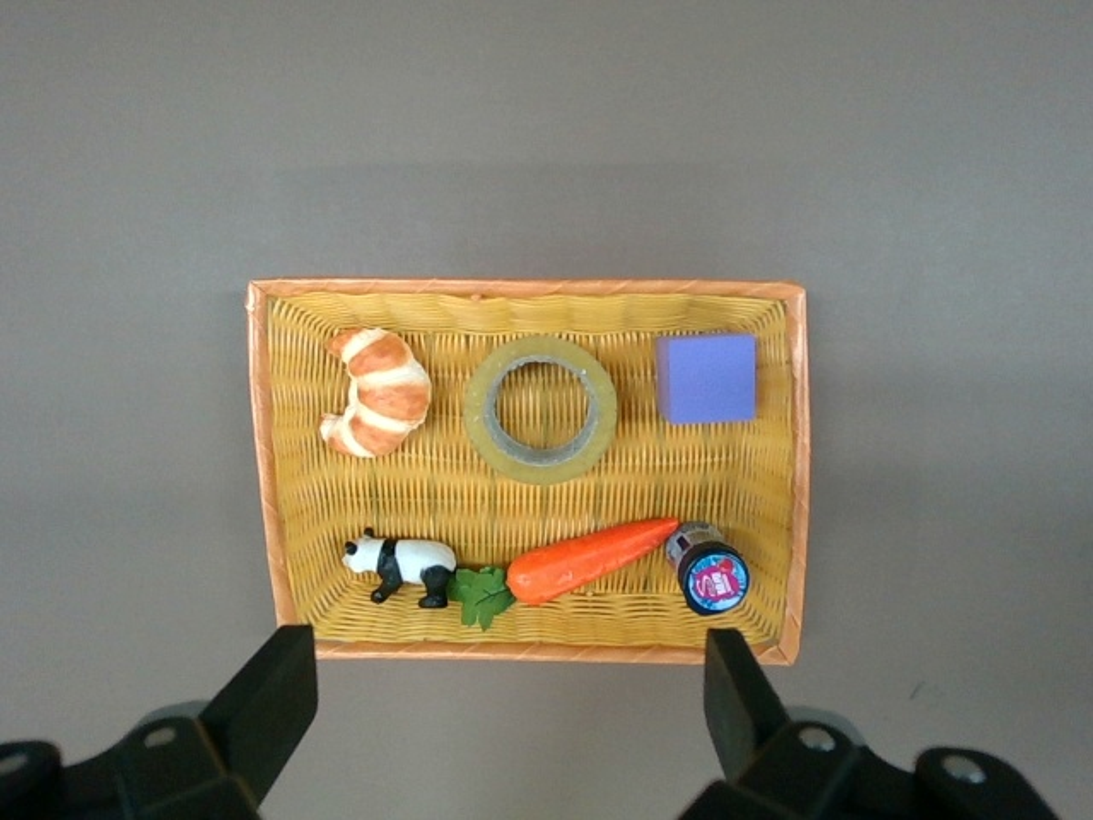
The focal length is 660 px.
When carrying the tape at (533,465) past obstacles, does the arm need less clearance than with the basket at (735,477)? yes
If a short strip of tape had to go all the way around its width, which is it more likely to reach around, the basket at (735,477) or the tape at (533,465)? the tape
